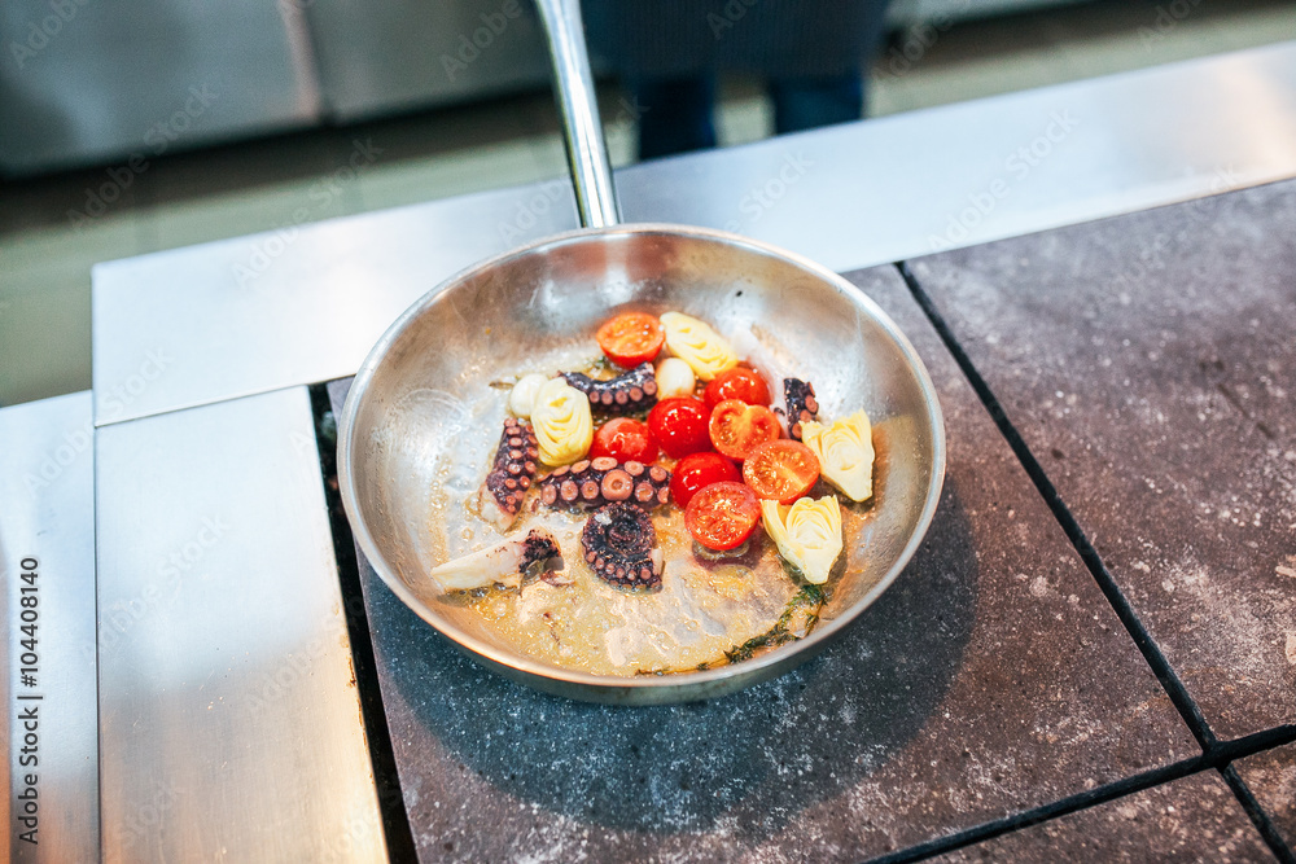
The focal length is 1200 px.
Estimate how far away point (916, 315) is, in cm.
75.2
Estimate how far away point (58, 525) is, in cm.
67.1
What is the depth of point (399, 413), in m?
0.66
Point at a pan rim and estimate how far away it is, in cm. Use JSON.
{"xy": [674, 679], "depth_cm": 51.6}
